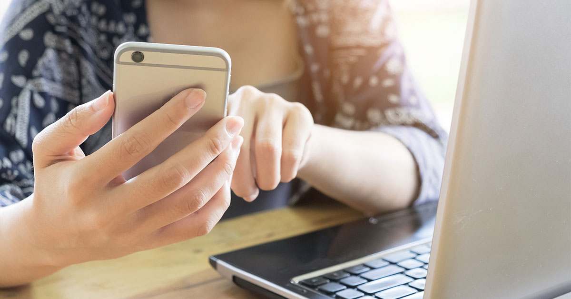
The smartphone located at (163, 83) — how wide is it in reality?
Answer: The width of the smartphone located at (163, 83) is 6.7 centimeters.
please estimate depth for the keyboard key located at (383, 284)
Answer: From the lens, the keyboard key located at (383, 284) is about 48.2 centimeters away.
